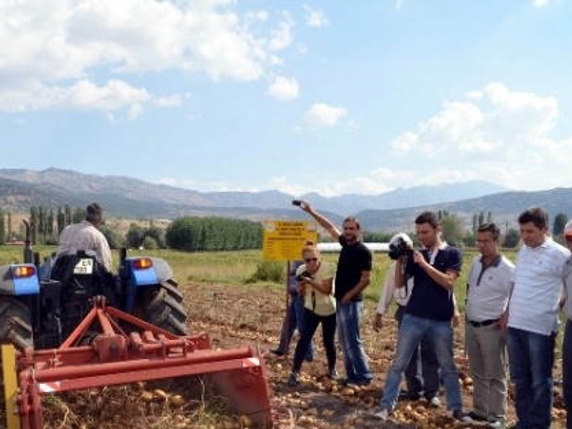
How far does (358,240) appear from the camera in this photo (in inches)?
289

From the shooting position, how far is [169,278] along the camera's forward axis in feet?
23.2

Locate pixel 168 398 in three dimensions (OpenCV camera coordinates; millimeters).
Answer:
(-899, 1401, 5450)

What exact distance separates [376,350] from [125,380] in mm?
5440

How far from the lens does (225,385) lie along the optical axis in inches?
218

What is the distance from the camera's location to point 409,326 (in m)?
6.19

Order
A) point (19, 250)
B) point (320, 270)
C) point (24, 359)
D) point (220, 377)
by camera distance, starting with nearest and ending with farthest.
point (24, 359) < point (220, 377) < point (320, 270) < point (19, 250)

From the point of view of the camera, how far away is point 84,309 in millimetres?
6649

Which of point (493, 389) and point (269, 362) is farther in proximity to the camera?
point (269, 362)

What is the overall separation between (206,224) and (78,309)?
70580mm

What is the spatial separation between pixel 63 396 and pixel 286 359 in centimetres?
348

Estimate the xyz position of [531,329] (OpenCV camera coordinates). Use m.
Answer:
(1.86, 0.87, 5.56)

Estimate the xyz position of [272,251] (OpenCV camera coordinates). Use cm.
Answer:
(-18, 48, 937)

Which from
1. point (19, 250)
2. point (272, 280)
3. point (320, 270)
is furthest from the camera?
point (19, 250)

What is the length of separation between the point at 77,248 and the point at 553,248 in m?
4.18

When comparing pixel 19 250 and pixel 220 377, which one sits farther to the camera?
pixel 19 250

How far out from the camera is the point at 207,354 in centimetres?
498

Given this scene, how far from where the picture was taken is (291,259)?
9.41m

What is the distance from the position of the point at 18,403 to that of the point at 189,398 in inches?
68.0

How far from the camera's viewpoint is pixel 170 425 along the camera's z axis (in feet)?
16.6

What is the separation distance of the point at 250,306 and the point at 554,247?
29.3ft

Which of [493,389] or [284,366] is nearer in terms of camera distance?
[493,389]

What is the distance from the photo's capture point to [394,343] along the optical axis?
32.8 feet
